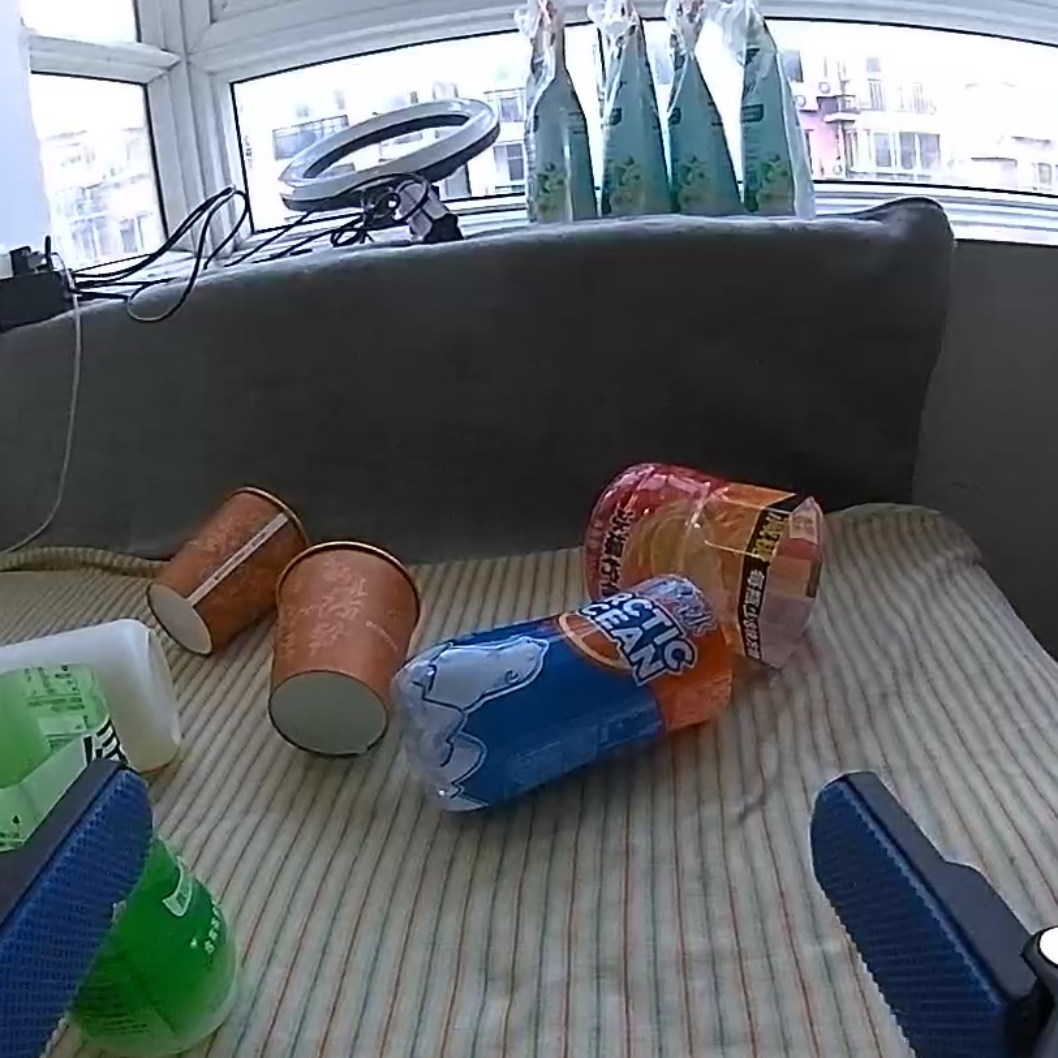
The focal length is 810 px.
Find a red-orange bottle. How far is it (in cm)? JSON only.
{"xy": [705, 543], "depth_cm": 33.8}
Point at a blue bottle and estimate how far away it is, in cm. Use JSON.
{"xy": [560, 688], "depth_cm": 28.7}
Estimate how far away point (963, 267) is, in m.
0.439
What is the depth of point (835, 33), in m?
0.997
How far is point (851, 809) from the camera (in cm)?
9.1
